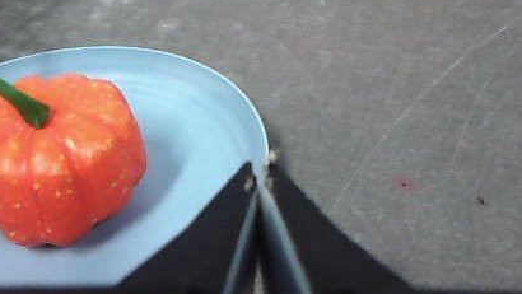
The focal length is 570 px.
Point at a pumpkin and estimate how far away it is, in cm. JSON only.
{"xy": [52, 157], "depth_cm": 23.5}
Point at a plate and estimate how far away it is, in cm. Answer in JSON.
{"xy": [185, 105], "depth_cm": 33.8}
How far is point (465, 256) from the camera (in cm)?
25.7
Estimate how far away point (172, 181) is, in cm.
29.4
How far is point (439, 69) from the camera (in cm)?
37.8
